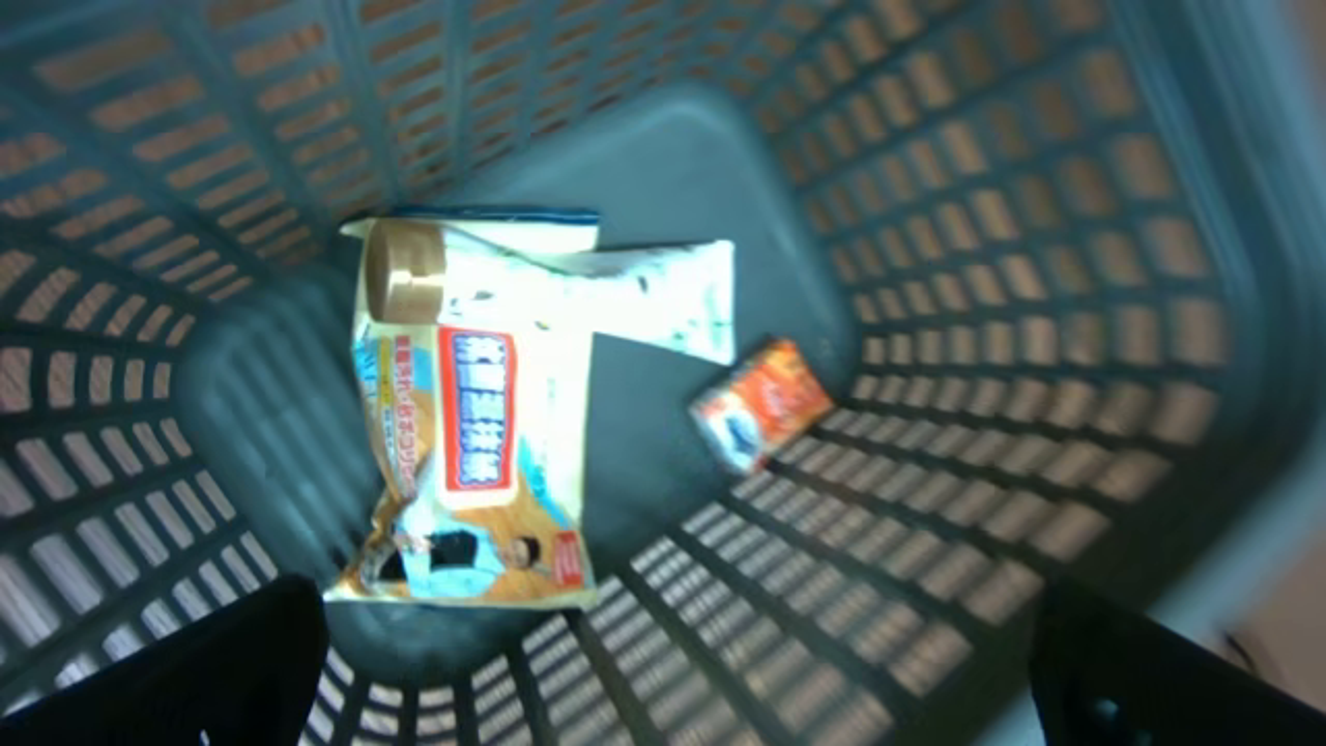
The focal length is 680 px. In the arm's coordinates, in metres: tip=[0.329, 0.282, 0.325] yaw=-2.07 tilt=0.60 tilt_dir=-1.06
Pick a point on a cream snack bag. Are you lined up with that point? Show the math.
Cream snack bag: pixel (471, 384)
Where the gripper would land, going straight down: (485, 459)
Gap right in the image ~ -0.008 m
Gap up in the image ~ 0.038 m
Image right, in the arm's axes = (cos(yaw), sin(yaw)) = (cos(-2.07), sin(-2.07)) = (-0.479, -0.878)
Image up, in the arm's axes = (-sin(yaw), cos(yaw)) = (0.878, -0.479)
Move = gap right * image right + gap up * image up = -0.008 * (-0.479, -0.878) + 0.038 * (0.878, -0.479) = (0.037, -0.011) m
Goal = tip + move = (0.329, 0.282) + (0.037, -0.011) = (0.366, 0.271) m
Distance to move = sqrt(0.037**2 + (-0.011)**2) = 0.039 m
Lined up (within 0.02 m)? 0.039 >= 0.02, so no
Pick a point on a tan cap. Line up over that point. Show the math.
Tan cap: pixel (407, 249)
Where the gripper would land, going straight down: (485, 459)
Gap right in the image ~ -0.040 m
Gap up in the image ~ 0.098 m
Image right, in the arm's axes = (cos(yaw), sin(yaw)) = (cos(-2.07), sin(-2.07)) = (-0.479, -0.878)
Image up, in the arm's axes = (-sin(yaw), cos(yaw)) = (0.878, -0.479)
Move = gap right * image right + gap up * image up = -0.040 * (-0.479, -0.878) + 0.098 * (0.878, -0.479) = (0.105, -0.012) m
Goal = tip + move = (0.329, 0.282) + (0.105, -0.012) = (0.434, 0.270) m
Distance to move = sqrt(0.105**2 + (-0.012)**2) = 0.106 m
Already lined up (within 0.02 m)? 0.106 >= 0.02, so no
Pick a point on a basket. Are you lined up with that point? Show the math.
Basket: pixel (1001, 187)
Where the gripper would land, going straight down: (485, 459)
Gap right in the image ~ 0.218 m
Gap up in the image ~ 0.131 m
Image right, in the arm's axes = (cos(yaw), sin(yaw)) = (cos(-2.07), sin(-2.07)) = (-0.479, -0.878)
Image up, in the arm's axes = (-sin(yaw), cos(yaw)) = (0.878, -0.479)
Move = gap right * image right + gap up * image up = 0.218 * (-0.479, -0.878) + 0.131 * (0.878, -0.479) = (0.011, -0.254) m
Goal = tip + move = (0.329, 0.282) + (0.011, -0.254) = (0.340, 0.028) m
Distance to move = sqrt(0.011**2 + (-0.254)**2) = 0.254 m
Lined up (within 0.02 m)? 0.254 >= 0.02, so no
